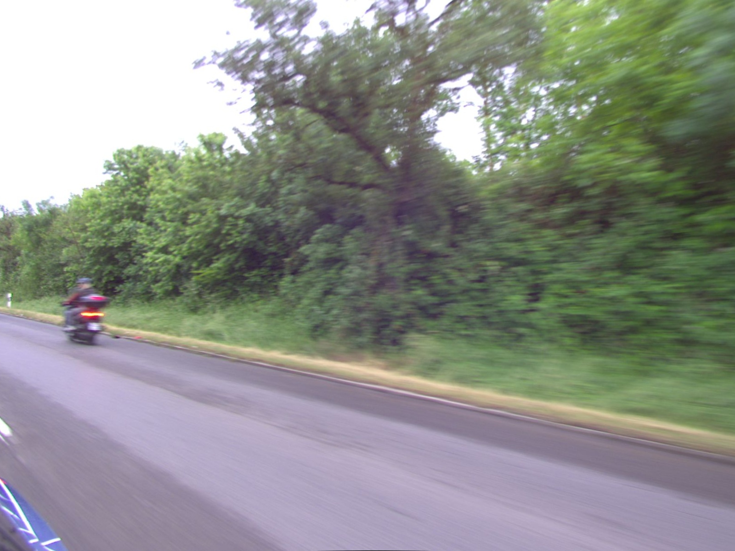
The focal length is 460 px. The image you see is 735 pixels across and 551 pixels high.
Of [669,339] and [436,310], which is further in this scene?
[436,310]

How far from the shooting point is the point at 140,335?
1396 centimetres

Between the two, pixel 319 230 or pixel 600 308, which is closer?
pixel 600 308

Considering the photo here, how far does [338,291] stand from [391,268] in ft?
6.34

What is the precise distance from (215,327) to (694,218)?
12.9 meters

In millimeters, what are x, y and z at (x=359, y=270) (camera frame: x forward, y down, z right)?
(11582, -120, -197)

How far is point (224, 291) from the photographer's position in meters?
18.6

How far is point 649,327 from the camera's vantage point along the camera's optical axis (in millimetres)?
7743

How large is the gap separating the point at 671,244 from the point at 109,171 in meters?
27.2

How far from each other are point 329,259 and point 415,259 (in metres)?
4.03

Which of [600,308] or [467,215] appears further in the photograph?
[467,215]

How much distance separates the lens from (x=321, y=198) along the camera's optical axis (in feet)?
49.4

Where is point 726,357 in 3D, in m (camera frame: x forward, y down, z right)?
(6.76, 1.19, 5.37)

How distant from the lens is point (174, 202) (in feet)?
66.1

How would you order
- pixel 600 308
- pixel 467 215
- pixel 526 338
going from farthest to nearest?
pixel 467 215, pixel 526 338, pixel 600 308

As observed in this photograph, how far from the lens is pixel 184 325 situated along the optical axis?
15.8 m

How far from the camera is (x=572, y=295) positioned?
910 centimetres

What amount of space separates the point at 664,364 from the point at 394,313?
18.7ft

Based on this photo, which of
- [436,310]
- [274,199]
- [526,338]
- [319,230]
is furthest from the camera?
[274,199]

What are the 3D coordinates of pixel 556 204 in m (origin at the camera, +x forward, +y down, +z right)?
(11.40, -1.75, 4.73)

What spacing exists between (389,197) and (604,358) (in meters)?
6.77

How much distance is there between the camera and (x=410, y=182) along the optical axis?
389 inches

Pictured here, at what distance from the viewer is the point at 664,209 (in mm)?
8589
